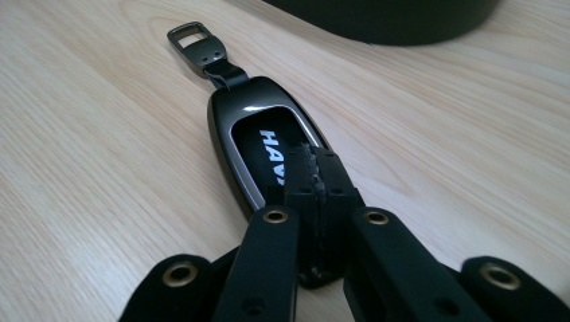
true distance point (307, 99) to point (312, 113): 0.9 cm.
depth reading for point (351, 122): 13.5 cm.
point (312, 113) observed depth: 13.8 cm.
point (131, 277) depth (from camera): 10.0 cm.
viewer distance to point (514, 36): 16.6 cm.
